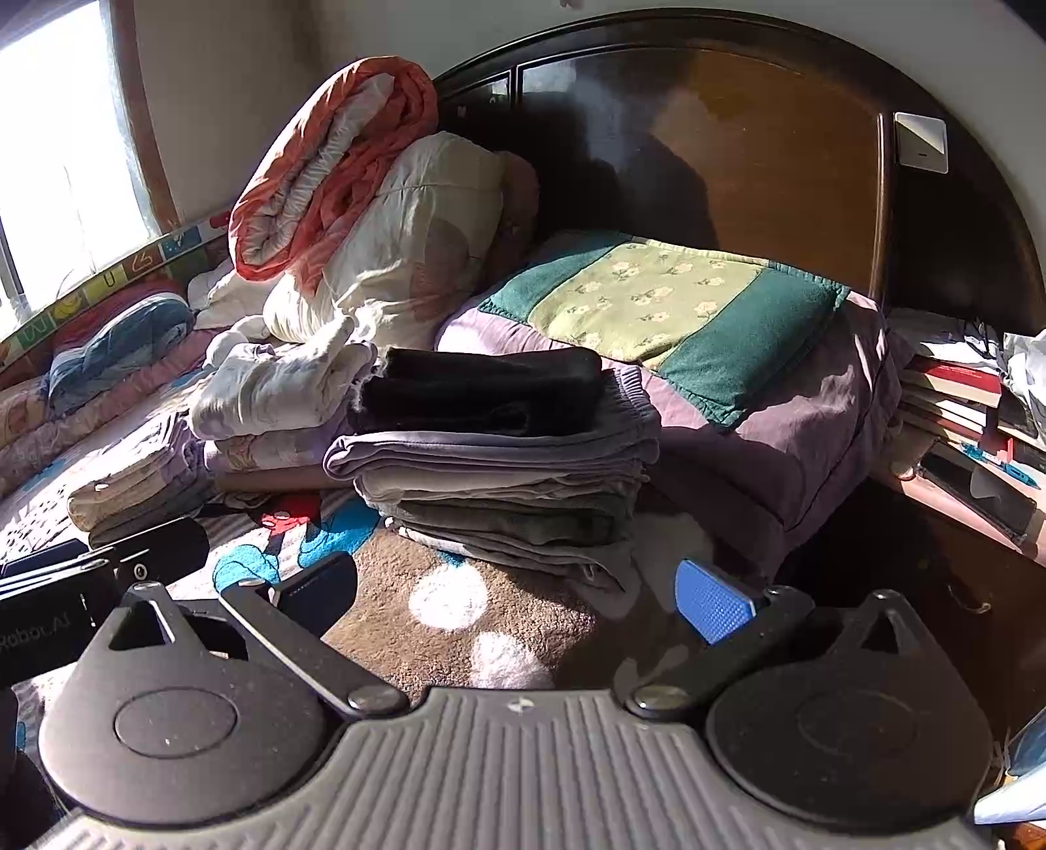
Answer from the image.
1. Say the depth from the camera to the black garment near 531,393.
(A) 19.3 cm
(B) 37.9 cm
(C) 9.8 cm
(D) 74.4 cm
B
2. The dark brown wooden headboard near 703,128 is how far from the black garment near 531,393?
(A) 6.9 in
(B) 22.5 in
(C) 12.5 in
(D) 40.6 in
B
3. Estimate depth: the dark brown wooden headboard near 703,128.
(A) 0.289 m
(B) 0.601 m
B
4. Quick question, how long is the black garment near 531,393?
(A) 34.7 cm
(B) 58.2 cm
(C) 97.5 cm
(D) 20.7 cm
D
